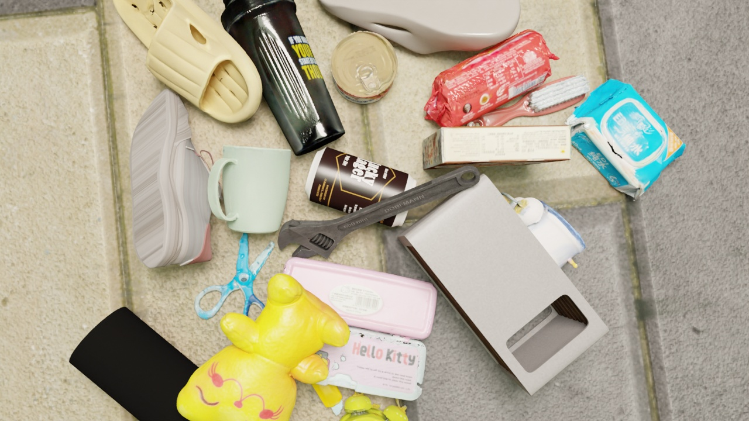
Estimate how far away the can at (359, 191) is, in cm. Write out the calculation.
Opposite edges: (306, 179), (407, 211)
Real size parallel to the image plane ≈ 13.3 cm
Size in the image = √((407 - 306)² + (211 - 179)²) = 106 px
Focal length ≈ 540 px
Depth = focal length · real size / size in the image = 540 · 13.3 / 106 = 67.8 cm
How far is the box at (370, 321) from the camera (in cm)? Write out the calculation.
Opposite edges: (283, 271), (436, 298)
Real size parallel to the image plane ≈ 19.5 cm
Size in the image = √((436 - 283)² + (298 - 271)²) = 155 px
Depth = focal length · real size / size in the image = 540 · 19.5 / 155 = 67.9 cm
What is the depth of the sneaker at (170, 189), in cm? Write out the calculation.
Opposite edges: (165, 89), (174, 264)
Real size parallel to the image plane ≈ 22.0 cm
Size in the image = √((174 - 165)² + (264 - 89)²) = 175 px
Depth = focal length · real size / size in the image = 540 · 22.0 / 175 = 67.9 cm
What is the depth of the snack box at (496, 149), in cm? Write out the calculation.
Opposite edges: (422, 149), (570, 141)
Real size parallel to the image plane ≈ 17.9 cm
Size in the image = √((570 - 422)² + (149 - 141)²) = 148 px
Depth = focal length · real size / size in the image = 540 · 17.9 / 148 = 65.3 cm
